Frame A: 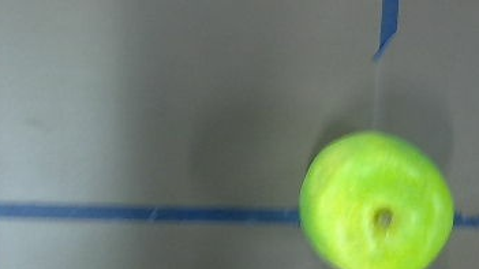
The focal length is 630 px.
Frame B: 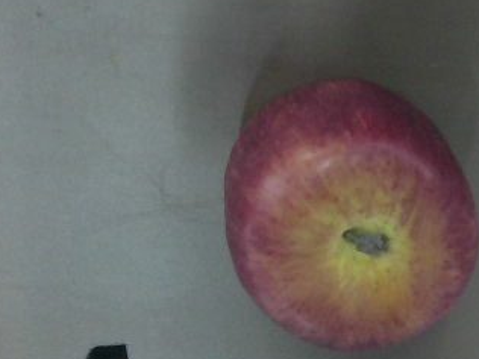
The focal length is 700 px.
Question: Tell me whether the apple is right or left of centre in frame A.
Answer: Right

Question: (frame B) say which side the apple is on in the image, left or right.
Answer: Right

